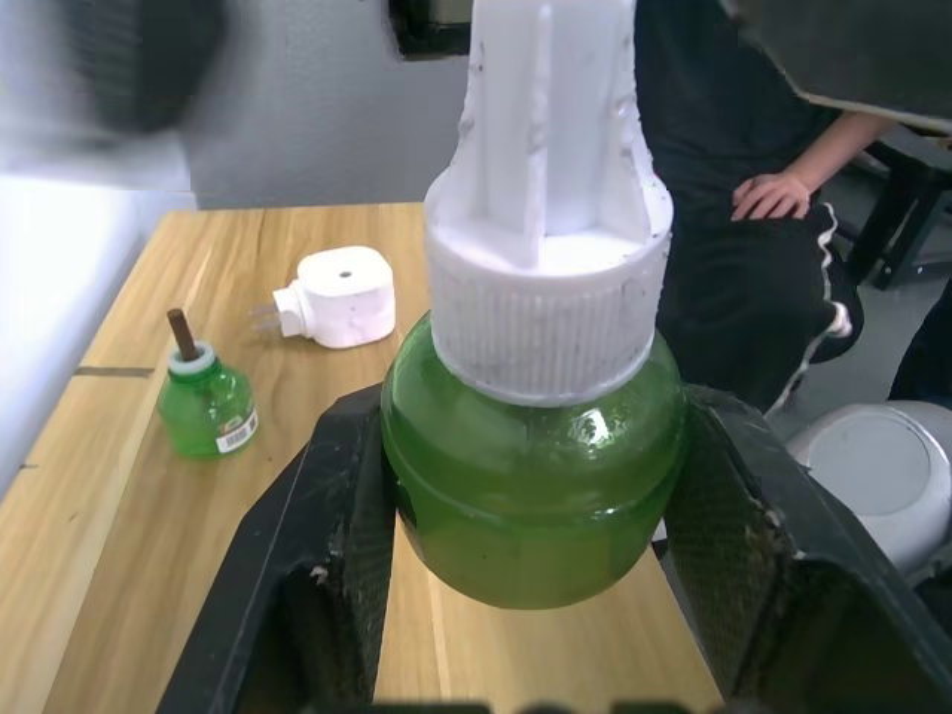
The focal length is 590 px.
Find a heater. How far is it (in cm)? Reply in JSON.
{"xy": [338, 296], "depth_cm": 35.4}
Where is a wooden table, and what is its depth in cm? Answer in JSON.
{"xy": [104, 490], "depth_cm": 29.0}
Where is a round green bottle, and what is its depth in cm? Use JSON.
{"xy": [533, 490], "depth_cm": 6.6}
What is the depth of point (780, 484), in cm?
6.4
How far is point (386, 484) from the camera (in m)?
0.076
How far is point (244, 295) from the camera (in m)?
0.419
